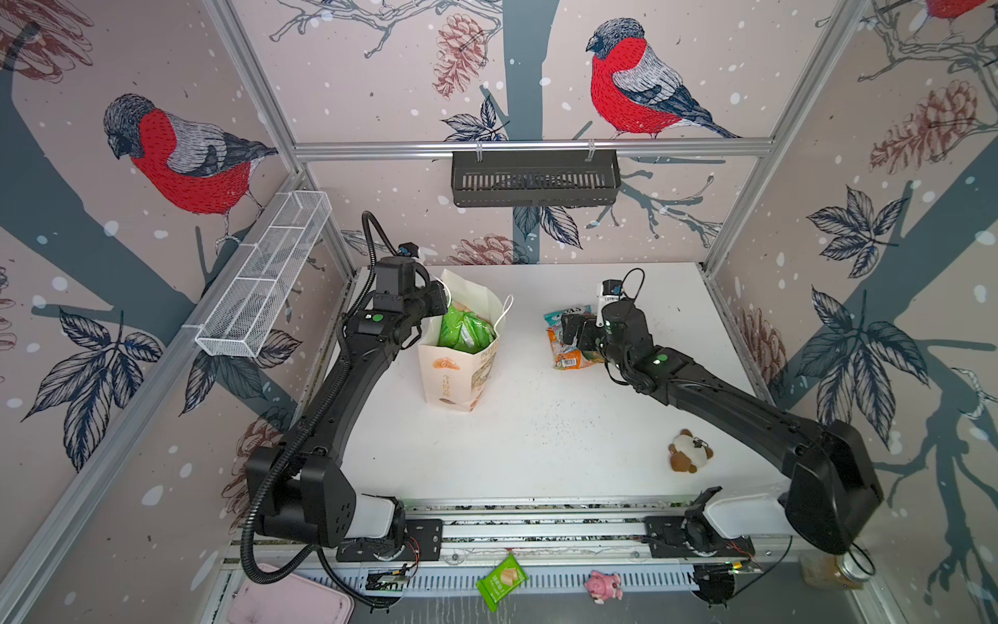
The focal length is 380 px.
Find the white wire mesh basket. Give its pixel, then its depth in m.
(302, 214), 0.934 m
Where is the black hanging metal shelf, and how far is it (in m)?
(510, 181), 1.070 m
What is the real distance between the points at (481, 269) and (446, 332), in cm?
39.7
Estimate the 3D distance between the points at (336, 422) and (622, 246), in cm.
100.8
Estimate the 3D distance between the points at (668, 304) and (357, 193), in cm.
95.8
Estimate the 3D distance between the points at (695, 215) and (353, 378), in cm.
104.2
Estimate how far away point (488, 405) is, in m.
0.931
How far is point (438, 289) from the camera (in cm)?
72.2
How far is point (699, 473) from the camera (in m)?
0.822
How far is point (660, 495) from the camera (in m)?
0.806
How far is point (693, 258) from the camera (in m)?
1.253
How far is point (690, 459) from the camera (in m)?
0.820
